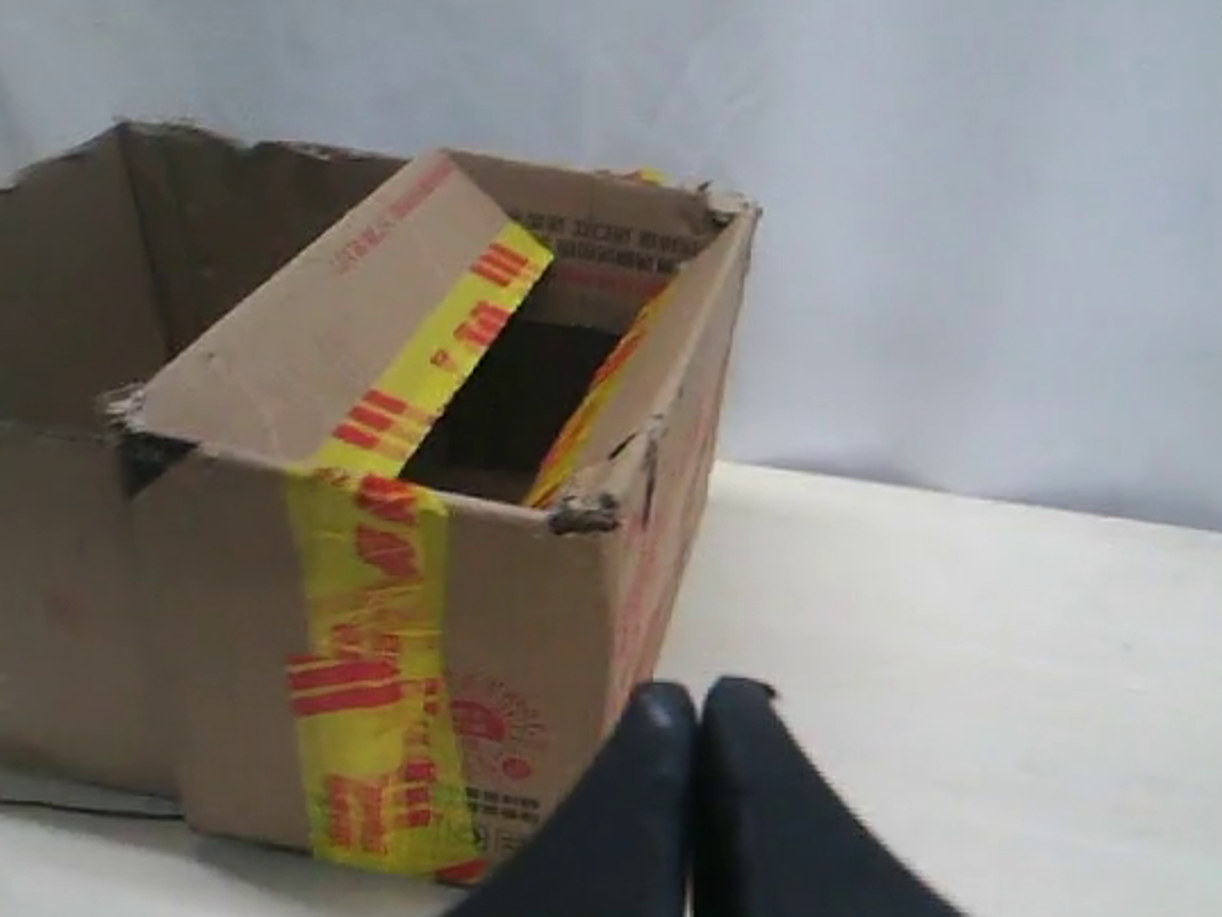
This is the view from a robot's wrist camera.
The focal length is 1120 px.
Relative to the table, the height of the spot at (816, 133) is 218 millimeters.
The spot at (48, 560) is 134 millimeters above the table.
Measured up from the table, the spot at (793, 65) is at 253 millimeters.
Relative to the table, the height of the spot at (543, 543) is 190 millimeters.
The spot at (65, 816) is 0 millimeters above the table.
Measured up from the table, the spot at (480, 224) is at 185 millimeters.
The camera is 409 millimeters above the table.
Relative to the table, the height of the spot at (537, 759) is 85 millimeters.
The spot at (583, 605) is 165 millimeters above the table.
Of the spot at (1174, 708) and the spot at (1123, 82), the spot at (1174, 708) is lower.
